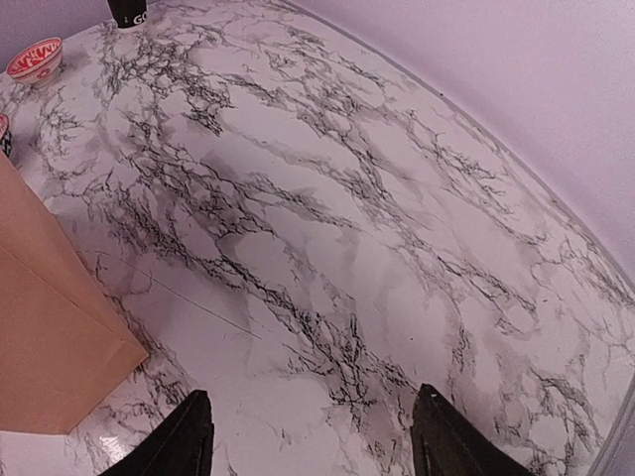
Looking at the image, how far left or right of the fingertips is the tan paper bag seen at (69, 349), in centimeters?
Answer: Left: 14.2 centimeters
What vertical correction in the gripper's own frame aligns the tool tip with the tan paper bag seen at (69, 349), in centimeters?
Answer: Down: 4.3 centimeters
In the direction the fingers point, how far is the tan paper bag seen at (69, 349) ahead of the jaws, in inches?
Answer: 2.1 inches
